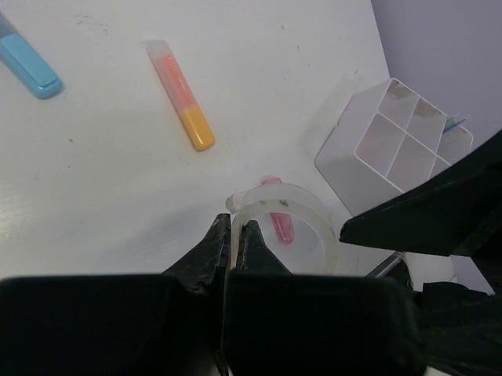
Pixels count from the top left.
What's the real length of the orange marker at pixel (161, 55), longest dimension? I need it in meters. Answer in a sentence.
The span of the orange marker at pixel (161, 55) along its longest direction is 0.122m.

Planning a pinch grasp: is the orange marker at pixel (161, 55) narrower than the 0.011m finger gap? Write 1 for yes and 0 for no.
0

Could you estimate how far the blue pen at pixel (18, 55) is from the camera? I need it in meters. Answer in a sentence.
The distance between the lens and the blue pen at pixel (18, 55) is 0.231m.

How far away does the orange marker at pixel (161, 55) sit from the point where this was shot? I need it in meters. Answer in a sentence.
Seen from the camera, the orange marker at pixel (161, 55) lies at a depth of 0.309m.

